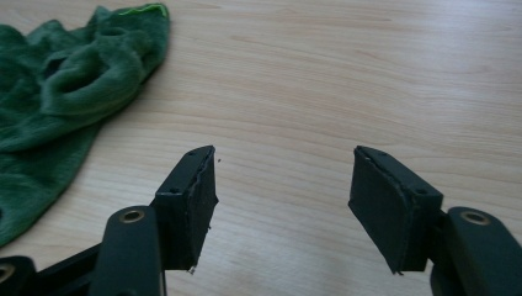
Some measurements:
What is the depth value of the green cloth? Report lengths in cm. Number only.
16.5
